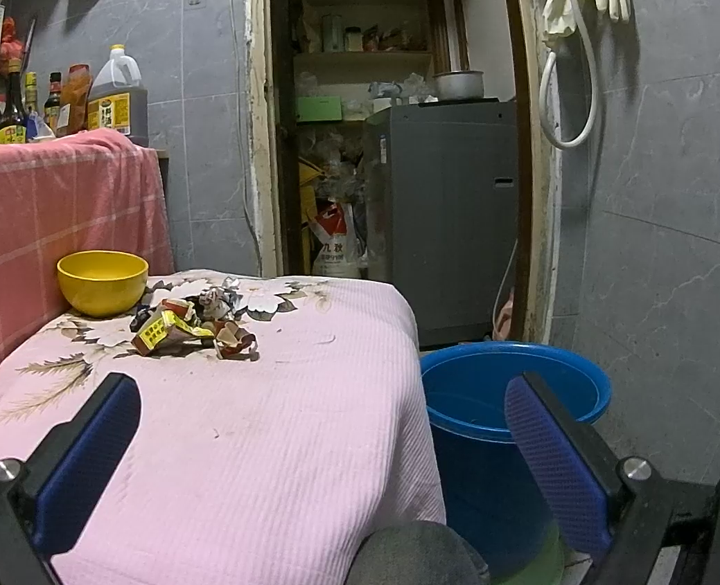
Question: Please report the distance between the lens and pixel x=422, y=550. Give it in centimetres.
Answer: 24.3 centimetres

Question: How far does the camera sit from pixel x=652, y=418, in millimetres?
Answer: 747 millimetres

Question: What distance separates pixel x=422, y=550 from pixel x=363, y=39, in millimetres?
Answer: 2316 millimetres

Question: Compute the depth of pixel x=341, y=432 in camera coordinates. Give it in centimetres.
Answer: 31.1 centimetres

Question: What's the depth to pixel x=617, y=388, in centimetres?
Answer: 89.5 centimetres

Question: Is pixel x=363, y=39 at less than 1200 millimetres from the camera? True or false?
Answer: false

